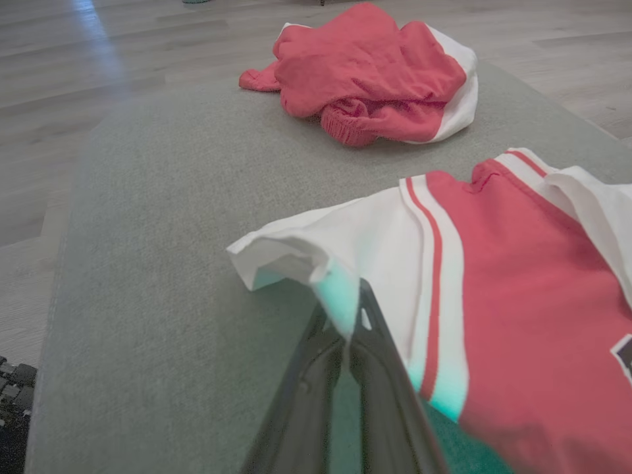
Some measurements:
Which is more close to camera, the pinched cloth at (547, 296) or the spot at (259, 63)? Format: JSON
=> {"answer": "pinched cloth at (547, 296)"}
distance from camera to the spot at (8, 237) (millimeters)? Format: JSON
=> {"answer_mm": 783}
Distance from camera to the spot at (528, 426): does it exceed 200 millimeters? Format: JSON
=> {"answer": false}
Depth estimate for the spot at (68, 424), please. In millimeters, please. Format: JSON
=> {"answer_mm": 154}
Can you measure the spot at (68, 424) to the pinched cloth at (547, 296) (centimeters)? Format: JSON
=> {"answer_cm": 23.2}
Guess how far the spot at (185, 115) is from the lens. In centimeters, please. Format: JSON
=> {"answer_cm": 32.5}
